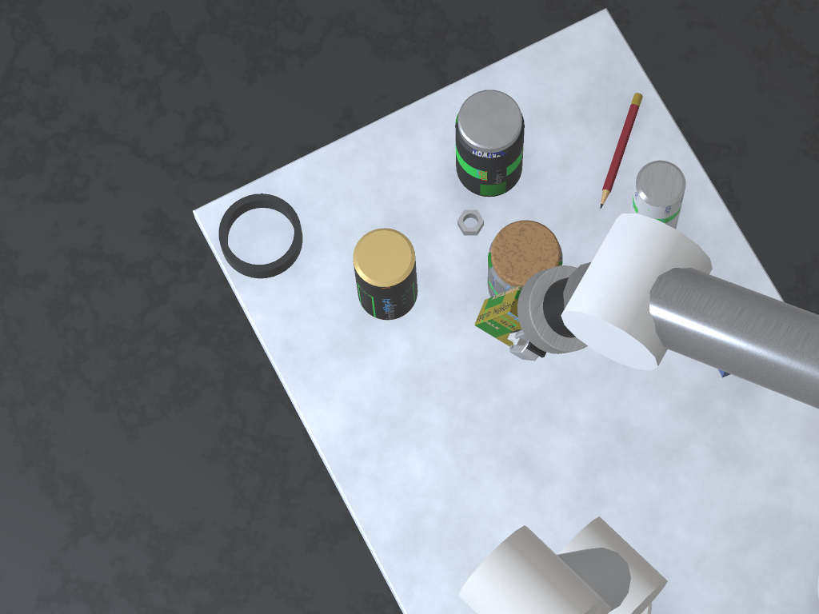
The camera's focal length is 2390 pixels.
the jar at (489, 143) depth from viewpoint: 2.54 m
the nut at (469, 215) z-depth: 2.66 m
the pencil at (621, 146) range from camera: 2.68 m
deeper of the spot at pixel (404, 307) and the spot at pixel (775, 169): The spot at pixel (775, 169)
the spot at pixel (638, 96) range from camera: 2.70 m
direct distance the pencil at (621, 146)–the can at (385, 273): 0.34 m
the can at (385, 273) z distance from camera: 2.52 m
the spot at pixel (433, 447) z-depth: 2.59 m
